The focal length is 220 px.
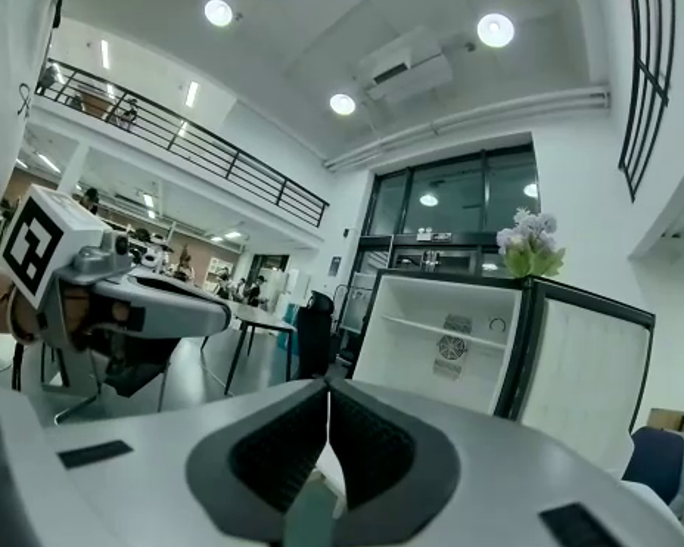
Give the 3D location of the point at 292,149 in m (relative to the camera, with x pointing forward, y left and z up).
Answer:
(4.938, 1.181, 3.039)

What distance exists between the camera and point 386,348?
27.71 inches

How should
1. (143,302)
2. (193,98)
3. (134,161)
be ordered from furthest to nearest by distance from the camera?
(193,98)
(134,161)
(143,302)

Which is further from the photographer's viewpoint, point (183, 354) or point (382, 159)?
point (382, 159)

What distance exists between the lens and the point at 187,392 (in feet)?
4.934

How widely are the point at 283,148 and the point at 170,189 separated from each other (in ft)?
8.973

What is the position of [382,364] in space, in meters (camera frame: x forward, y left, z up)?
(0.693, -0.134, -0.299)

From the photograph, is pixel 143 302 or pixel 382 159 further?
pixel 382 159

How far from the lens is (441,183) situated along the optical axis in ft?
13.305

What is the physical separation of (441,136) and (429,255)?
2.450 m

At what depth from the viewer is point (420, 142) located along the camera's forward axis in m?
4.163

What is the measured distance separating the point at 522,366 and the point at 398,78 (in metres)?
4.538

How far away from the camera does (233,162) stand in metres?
3.982

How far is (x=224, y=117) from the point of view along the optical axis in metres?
3.792

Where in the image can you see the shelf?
(441,331)

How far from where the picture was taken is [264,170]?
4.506 meters

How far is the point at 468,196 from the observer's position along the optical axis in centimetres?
361.8

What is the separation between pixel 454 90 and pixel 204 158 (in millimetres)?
4870
